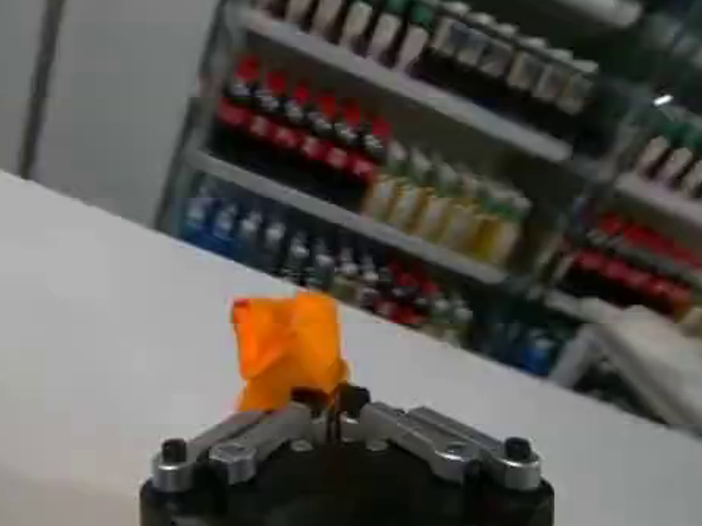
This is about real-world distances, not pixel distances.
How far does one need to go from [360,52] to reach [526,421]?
39.08 inches

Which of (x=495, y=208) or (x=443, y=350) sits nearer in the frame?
(x=443, y=350)

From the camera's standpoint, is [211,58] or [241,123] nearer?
[211,58]

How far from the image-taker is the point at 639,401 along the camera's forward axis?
5.174ft

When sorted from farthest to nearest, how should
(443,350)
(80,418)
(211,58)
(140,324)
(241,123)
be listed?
(241,123)
(211,58)
(443,350)
(140,324)
(80,418)

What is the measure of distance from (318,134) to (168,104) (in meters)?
0.761

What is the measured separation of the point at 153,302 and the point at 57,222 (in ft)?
0.545

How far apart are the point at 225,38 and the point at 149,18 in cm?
71.6

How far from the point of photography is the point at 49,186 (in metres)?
1.861

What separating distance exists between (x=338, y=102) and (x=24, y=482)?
51.72 inches

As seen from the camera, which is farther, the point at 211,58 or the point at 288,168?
the point at 288,168

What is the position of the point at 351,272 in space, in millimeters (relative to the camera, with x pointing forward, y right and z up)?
(1430, -4, -26)

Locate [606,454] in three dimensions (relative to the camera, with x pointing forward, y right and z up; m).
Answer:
(0.620, 0.290, -0.219)

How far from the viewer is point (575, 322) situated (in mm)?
1637

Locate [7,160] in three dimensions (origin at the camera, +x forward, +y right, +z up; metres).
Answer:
(1.812, -1.287, 0.384)

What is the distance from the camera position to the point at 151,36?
1704 millimetres

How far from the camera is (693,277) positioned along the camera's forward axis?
61.87 inches

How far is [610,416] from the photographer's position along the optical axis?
0.717 meters

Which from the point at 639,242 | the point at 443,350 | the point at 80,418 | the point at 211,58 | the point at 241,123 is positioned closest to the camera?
the point at 80,418

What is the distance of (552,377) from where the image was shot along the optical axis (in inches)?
56.03

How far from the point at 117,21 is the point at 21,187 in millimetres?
1385

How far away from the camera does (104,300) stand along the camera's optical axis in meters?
0.463

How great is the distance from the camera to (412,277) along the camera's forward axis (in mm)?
1504
